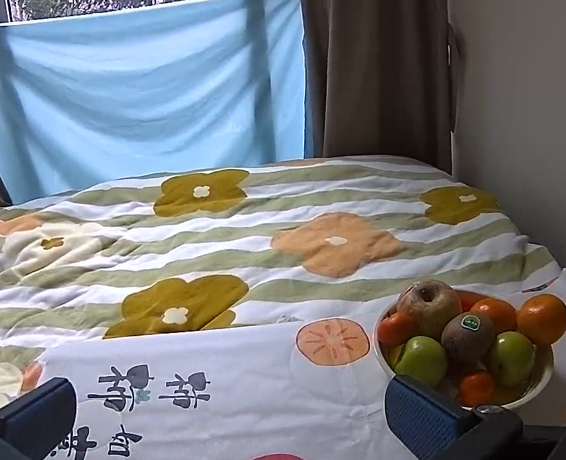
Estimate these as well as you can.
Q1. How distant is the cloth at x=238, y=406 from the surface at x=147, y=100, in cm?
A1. 144 centimetres.

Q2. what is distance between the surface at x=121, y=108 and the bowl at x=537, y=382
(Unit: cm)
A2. 160 centimetres.

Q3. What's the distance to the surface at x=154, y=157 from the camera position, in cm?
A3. 174 centimetres.

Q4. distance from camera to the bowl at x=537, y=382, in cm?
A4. 42 centimetres.

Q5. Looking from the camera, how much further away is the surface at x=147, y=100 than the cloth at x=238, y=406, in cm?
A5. 121 centimetres.

